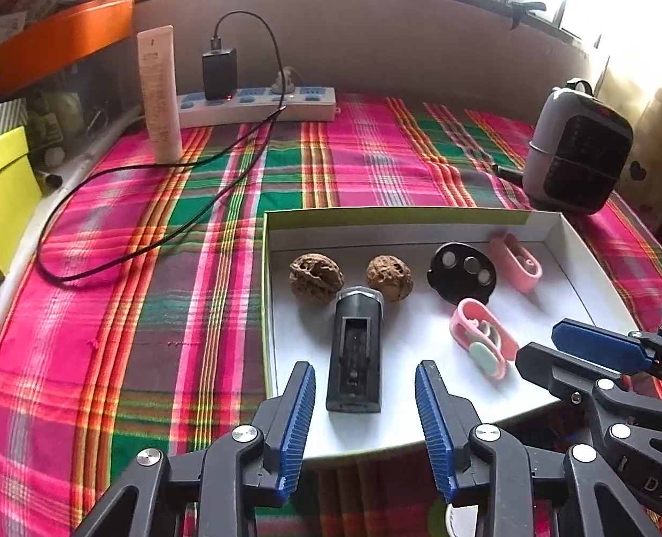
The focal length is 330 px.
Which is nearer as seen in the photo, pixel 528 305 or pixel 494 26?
pixel 528 305

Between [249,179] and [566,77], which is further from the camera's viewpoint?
[566,77]

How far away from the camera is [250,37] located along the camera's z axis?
0.432m

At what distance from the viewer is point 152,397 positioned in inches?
6.02

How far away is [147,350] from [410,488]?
0.163 meters

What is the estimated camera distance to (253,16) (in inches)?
15.98

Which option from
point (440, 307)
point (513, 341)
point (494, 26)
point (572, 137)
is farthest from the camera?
point (494, 26)

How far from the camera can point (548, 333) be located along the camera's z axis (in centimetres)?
18.9

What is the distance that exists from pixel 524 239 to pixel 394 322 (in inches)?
5.96

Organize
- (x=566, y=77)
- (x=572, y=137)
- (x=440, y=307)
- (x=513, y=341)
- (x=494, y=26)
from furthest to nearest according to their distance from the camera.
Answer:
1. (x=566, y=77)
2. (x=494, y=26)
3. (x=572, y=137)
4. (x=440, y=307)
5. (x=513, y=341)

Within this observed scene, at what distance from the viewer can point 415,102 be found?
47.7cm

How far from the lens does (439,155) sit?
0.350 m

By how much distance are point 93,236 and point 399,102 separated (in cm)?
45.3

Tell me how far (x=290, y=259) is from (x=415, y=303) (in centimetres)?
8.7

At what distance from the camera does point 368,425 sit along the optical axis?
150mm

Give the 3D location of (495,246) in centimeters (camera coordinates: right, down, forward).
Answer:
(12.5, -1.8, 23.0)

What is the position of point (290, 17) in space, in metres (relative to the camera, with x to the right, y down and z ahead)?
(-0.076, -0.404, 0.416)

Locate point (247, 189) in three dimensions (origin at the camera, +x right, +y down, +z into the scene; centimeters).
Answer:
(-7.4, -6.9, 27.8)

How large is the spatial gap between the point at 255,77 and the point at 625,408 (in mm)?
603

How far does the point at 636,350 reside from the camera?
10.1 cm

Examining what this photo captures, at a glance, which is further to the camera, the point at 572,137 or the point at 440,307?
the point at 572,137

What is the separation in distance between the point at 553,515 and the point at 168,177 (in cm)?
35.6

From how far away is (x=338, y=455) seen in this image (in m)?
0.109
